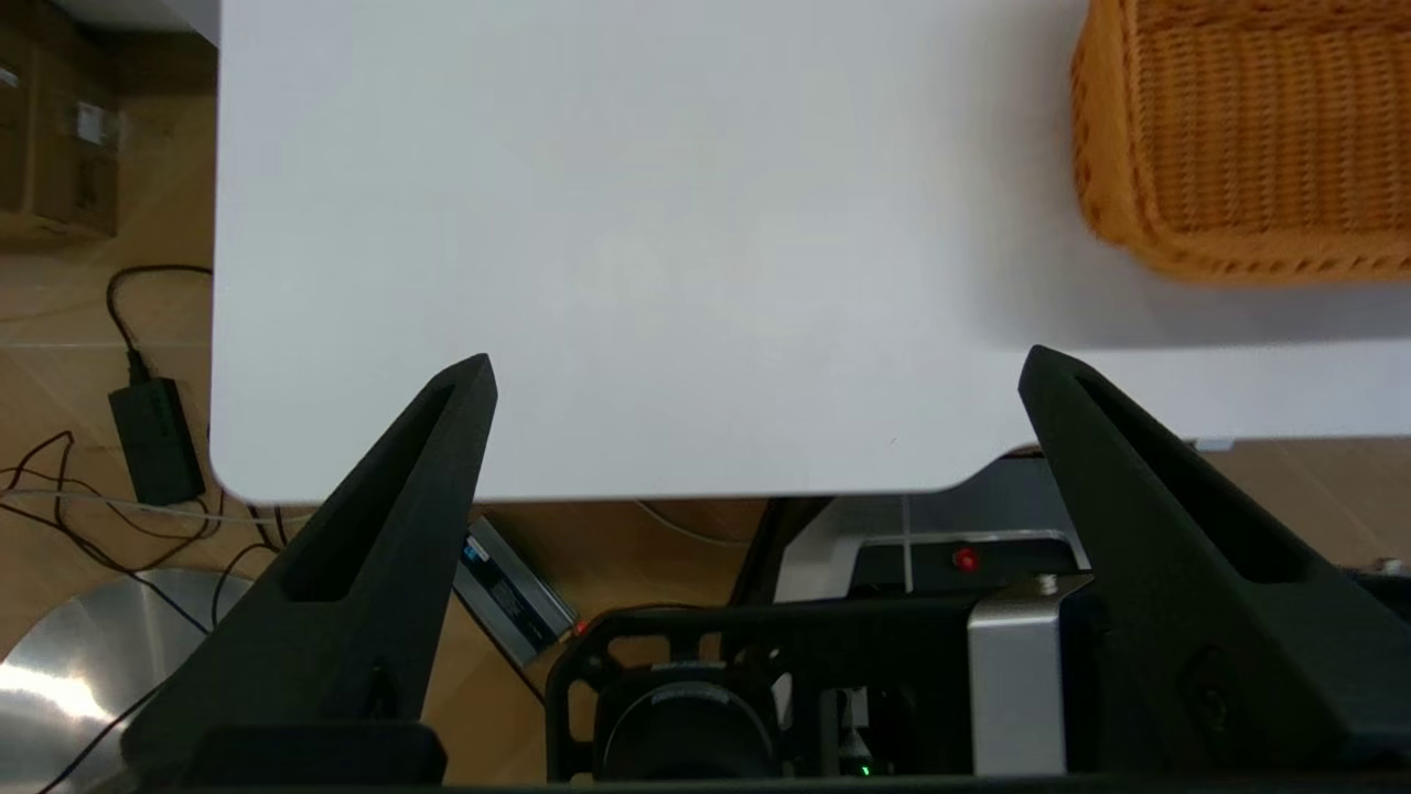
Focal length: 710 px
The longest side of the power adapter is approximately 23.5 centimetres.
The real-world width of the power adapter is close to 9.7 centimetres.
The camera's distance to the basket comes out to 40.7 centimetres.
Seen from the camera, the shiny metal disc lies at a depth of 103.0 centimetres.
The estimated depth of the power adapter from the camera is 105.1 centimetres.
